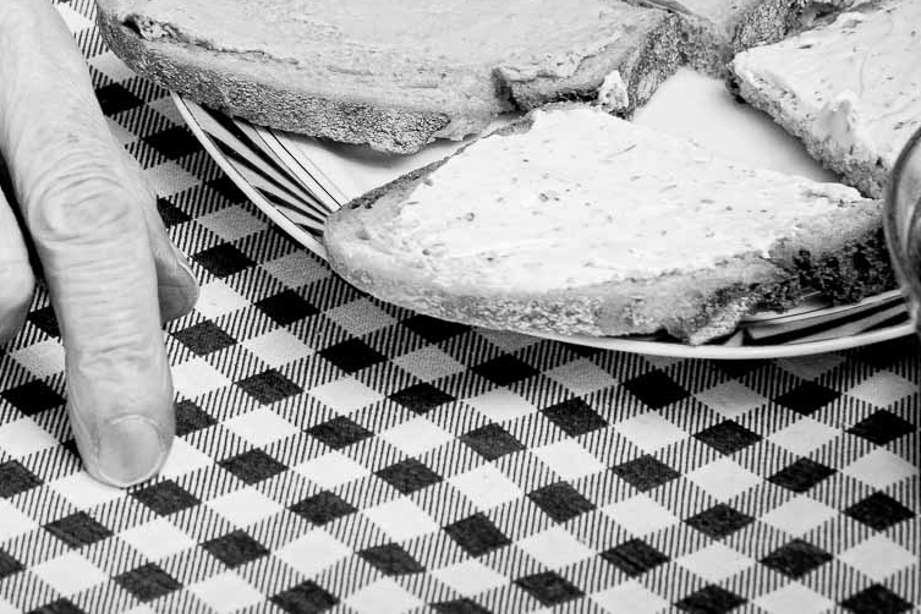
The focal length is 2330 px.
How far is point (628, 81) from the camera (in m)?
0.399
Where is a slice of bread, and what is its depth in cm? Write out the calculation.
Location: (378, 23)
Opposite edges: (97, 1), (686, 45)
Span in the image = sqrt((686 - 97)**2 + (45 - 1)**2) = 591 px
Physical span ~ 10.5 cm
Distance from the camera = focal length * physical span / span in the image = 2330 * 10.5 / 591 = 41.4 cm
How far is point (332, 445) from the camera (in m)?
0.345
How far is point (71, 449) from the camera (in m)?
0.346
